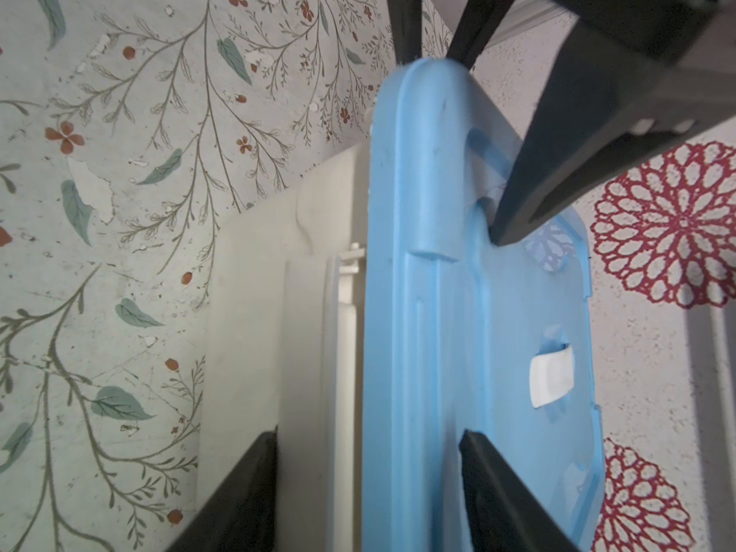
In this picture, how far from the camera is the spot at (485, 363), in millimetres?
Around 135mm.

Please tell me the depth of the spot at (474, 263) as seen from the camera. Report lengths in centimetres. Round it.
I'd say 13cm.

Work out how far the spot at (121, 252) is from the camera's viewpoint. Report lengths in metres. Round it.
I'd say 0.19m.

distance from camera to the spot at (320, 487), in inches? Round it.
It's roughly 4in from the lens.

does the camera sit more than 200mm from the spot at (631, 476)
Yes

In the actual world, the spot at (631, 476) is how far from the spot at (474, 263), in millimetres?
About 519mm apart.

